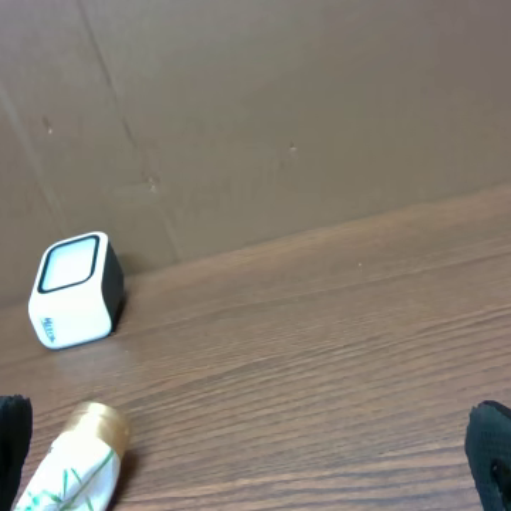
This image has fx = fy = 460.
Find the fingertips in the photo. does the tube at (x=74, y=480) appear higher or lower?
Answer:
lower
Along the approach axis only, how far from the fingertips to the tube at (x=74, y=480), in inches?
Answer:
5.1 in
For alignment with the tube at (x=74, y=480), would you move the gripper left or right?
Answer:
left
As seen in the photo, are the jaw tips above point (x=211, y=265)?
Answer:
no
